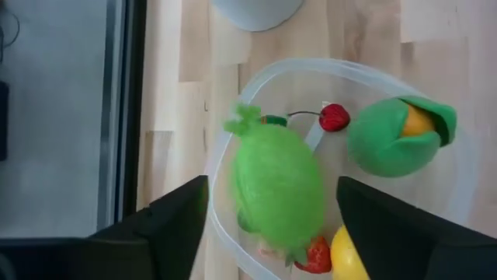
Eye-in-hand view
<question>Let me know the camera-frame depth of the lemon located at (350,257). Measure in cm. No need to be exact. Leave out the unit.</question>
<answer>21</answer>
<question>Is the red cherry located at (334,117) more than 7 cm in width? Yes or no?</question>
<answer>no</answer>
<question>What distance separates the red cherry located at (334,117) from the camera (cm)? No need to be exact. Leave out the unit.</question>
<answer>25</answer>
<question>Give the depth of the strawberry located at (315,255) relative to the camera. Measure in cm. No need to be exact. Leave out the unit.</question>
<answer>24</answer>
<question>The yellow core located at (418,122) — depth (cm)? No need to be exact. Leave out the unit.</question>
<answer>16</answer>
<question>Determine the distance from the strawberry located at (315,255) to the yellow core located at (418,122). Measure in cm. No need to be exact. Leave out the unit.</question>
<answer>15</answer>
